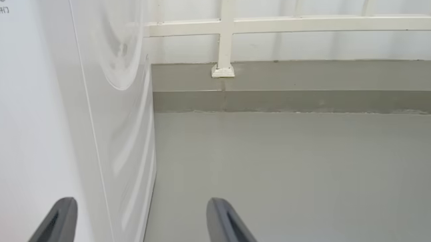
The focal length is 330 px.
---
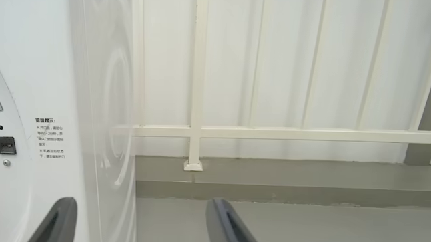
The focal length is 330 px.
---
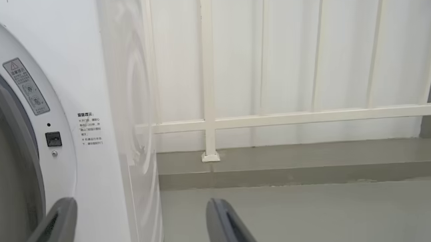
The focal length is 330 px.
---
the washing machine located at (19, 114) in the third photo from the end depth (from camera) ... 227 mm
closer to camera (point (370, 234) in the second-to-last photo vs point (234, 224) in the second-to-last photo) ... point (234, 224) in the second-to-last photo
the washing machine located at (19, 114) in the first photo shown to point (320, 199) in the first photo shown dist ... 701 mm
